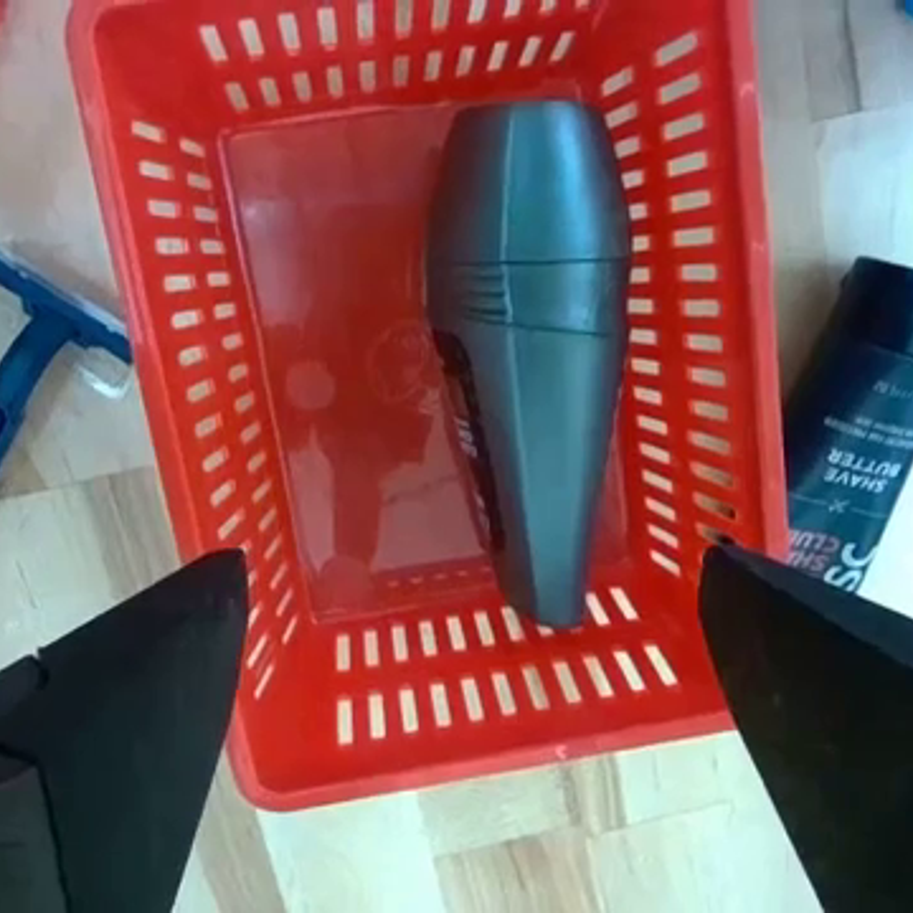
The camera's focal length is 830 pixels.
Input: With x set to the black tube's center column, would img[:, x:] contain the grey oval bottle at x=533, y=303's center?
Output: no
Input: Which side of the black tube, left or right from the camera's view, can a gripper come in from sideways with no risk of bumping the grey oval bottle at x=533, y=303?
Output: right
